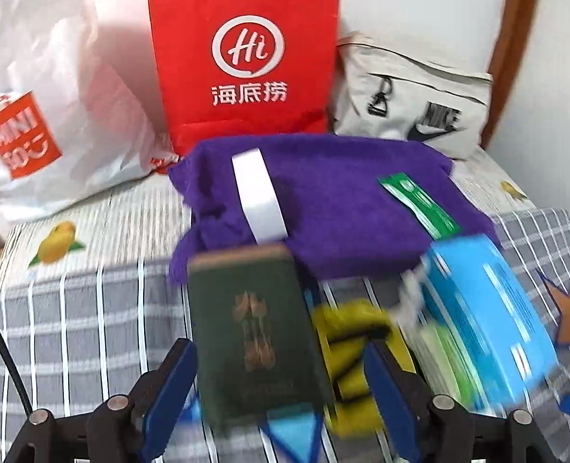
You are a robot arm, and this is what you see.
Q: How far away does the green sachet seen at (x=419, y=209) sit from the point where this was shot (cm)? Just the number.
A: 34.6
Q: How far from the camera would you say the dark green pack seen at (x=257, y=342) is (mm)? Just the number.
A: 169
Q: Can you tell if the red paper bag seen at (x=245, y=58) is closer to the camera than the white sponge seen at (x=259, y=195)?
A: Nope.
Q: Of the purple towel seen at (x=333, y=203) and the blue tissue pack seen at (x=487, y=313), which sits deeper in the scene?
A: purple towel
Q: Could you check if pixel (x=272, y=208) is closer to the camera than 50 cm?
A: Yep.
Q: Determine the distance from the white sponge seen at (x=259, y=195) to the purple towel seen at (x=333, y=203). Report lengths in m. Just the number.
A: 0.124
